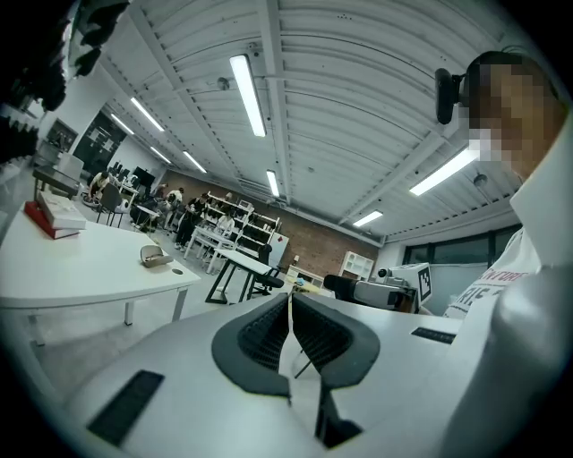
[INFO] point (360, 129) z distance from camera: 1.464m.
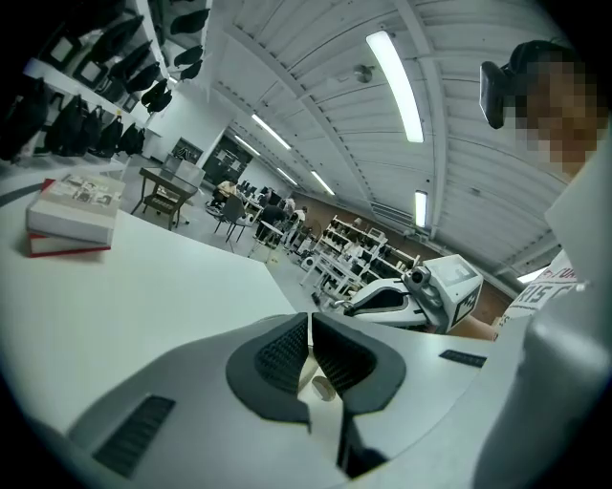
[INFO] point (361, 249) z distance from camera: 3.245m.
